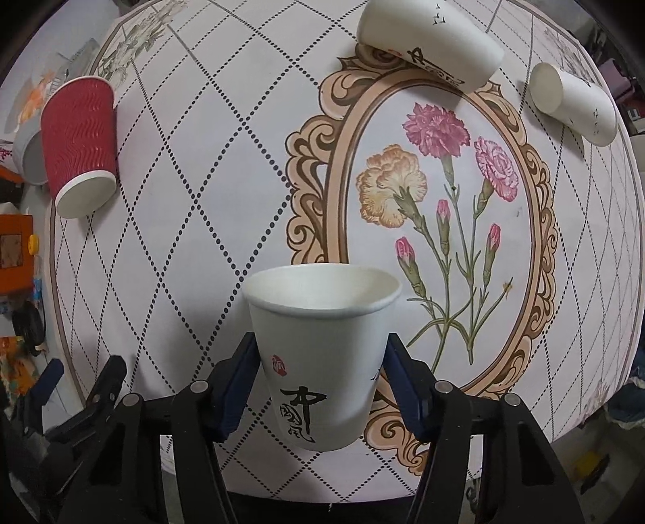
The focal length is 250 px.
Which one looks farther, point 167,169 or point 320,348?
point 167,169

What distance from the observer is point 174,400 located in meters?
0.060

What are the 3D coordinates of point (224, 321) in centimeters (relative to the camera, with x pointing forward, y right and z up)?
(15.5, -6.4, -3.2)

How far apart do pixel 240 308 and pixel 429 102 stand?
0.640 feet

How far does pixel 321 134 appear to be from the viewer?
0.462 feet

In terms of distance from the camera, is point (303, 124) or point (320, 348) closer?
point (320, 348)

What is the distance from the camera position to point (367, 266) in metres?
0.147

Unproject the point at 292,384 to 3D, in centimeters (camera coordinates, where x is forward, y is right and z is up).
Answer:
(8.8, -1.1, -4.3)

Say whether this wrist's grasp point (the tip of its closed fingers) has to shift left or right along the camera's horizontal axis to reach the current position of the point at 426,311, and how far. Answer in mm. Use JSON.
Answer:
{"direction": "right", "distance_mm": 66}

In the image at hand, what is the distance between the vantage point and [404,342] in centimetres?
15.0

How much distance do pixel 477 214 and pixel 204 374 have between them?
225mm

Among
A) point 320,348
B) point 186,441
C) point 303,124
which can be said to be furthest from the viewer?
point 303,124

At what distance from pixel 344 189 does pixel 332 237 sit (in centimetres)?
3.0

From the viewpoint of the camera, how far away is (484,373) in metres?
0.149

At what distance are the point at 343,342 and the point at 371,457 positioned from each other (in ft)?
0.501

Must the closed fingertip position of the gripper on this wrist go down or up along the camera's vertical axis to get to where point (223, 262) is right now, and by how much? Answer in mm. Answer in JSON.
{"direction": "up", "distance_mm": 44}

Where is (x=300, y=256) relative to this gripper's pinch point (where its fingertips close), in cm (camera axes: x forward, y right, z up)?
(1.9, -1.3, 4.7)

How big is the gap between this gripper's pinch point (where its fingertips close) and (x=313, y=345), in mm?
50

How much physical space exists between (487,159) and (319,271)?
14.6 centimetres

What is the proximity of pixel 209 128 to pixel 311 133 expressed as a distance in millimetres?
76

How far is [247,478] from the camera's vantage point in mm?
169

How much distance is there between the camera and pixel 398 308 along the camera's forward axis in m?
0.148

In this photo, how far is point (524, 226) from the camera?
0.138 m

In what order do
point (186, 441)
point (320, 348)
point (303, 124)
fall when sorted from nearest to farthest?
point (186, 441), point (320, 348), point (303, 124)

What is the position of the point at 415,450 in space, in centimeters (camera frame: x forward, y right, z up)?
(15.7, 7.8, -14.7)

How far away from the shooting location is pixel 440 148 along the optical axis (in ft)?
0.450

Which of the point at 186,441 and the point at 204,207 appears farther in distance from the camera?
the point at 204,207
